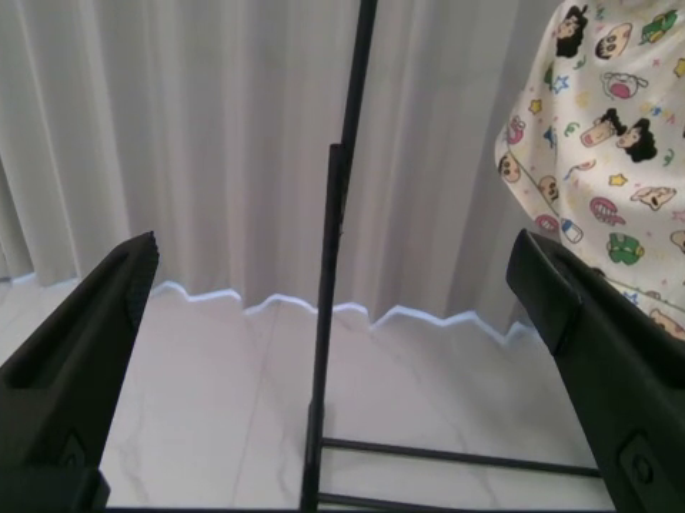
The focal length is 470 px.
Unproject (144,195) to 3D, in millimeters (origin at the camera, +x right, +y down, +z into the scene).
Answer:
(-608, -186, 1374)

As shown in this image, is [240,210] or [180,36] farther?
[240,210]

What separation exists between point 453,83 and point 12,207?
4.518 ft

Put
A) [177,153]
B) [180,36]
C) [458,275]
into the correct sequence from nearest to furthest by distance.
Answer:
[180,36], [177,153], [458,275]

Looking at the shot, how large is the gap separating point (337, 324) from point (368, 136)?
0.594m

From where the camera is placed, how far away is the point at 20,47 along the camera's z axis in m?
1.135

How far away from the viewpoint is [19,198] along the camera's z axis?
1.330m

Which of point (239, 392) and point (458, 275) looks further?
point (458, 275)

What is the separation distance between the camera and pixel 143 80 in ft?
3.986

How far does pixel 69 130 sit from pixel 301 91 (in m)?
0.673

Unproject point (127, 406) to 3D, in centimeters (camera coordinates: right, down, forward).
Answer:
(-53.8, 37.9, 110.9)

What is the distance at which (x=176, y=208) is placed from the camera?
1.408 m

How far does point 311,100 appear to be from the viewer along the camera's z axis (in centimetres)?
125.4

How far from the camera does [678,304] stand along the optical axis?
65.4cm

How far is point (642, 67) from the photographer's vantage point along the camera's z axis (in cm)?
66.4

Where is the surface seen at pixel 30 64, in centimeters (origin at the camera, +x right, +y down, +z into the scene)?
(-82.3, -51.0, 114.2)

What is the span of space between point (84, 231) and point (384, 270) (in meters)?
0.959

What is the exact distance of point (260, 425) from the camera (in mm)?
1130

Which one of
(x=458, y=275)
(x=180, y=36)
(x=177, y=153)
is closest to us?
(x=180, y=36)

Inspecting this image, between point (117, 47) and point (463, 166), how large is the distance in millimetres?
982

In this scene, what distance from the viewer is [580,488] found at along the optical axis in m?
1.091

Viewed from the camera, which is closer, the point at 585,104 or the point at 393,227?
the point at 585,104

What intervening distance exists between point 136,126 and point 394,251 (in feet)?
2.791
